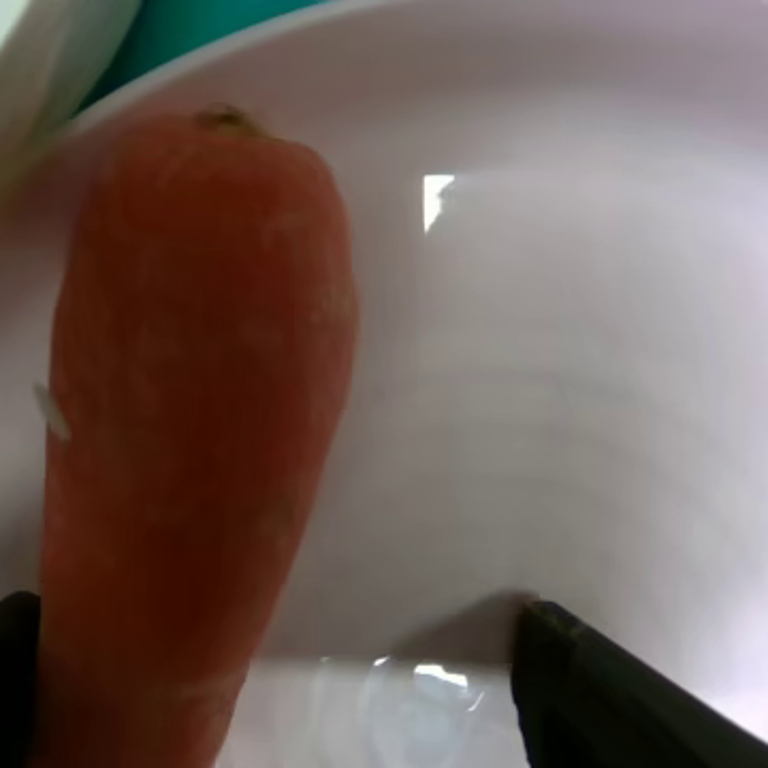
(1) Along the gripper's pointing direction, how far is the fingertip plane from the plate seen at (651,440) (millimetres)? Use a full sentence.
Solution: The fingertips would draw even with the plate seen at (651,440) after a forward move of 9 mm.
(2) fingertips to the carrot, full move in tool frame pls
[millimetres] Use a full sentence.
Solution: In the end effector's own frame, reaching the carrot takes a move of 7 mm left, 49 mm up and 7 mm back.
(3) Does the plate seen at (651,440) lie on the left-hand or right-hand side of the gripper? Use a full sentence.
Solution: The side of the gripper that the plate seen at (651,440) is on is the right.
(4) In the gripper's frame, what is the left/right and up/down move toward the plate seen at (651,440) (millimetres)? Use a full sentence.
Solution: Aligning the claw with the plate seen at (651,440) in the gripper's frame takes 50 mm right and 25 mm up.
